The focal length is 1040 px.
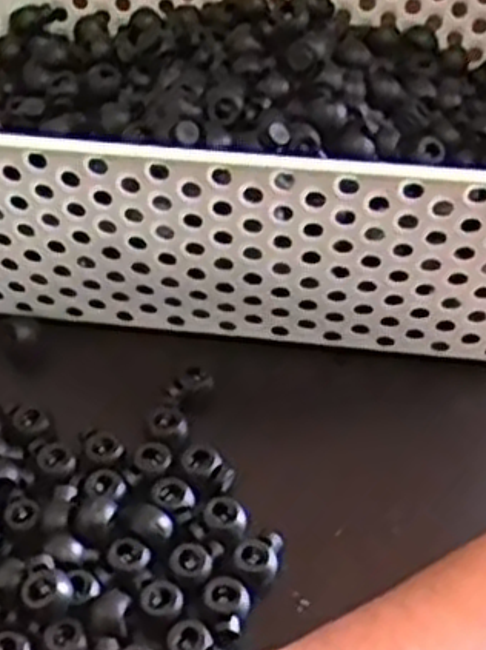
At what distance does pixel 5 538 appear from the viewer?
384 mm

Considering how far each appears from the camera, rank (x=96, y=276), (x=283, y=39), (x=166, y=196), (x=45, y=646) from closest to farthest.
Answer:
(x=45, y=646) < (x=166, y=196) < (x=96, y=276) < (x=283, y=39)

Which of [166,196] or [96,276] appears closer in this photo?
[166,196]

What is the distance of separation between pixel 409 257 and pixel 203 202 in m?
0.081

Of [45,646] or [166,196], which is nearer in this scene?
[45,646]

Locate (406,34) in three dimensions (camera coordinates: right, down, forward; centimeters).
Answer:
(8.3, -14.6, 54.8)

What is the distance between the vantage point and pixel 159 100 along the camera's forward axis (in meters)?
0.464

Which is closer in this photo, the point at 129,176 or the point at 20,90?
the point at 129,176

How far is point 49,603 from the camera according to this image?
1.165 feet

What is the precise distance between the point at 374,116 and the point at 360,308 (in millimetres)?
98

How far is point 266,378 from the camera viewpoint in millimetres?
469

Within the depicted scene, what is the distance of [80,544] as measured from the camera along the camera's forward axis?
14.88 inches

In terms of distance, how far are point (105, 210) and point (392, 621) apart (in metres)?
0.190

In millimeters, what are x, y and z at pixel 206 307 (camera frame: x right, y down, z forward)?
(-15, -7, 439)

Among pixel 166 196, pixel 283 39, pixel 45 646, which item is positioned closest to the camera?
pixel 45 646

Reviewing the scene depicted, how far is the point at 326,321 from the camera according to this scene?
0.438 m

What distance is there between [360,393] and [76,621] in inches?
6.61

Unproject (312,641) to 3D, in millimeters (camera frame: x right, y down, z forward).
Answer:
(20, 91, 295)

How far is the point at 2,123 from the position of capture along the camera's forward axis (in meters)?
0.498

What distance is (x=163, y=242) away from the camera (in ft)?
1.340

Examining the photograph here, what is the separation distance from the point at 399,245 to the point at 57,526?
165 millimetres

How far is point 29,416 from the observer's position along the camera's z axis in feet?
1.388
